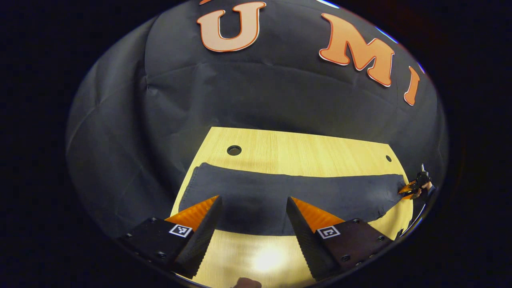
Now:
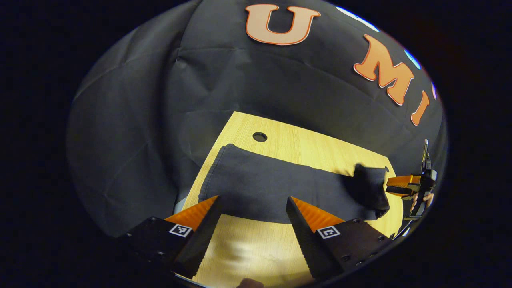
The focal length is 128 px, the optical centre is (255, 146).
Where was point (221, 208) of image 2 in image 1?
hidden
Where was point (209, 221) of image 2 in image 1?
on the gripper
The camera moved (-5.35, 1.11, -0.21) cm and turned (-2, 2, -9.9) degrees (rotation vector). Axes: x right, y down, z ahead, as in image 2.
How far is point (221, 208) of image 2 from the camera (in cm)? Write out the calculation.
In image 1: hidden, so can't triangulate
Depth by eye ≈ 11.9 cm
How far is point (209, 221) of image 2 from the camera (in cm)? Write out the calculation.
In image 1: it moves with the camera, so can't triangulate
Depth by eye ≈ 8.6 cm
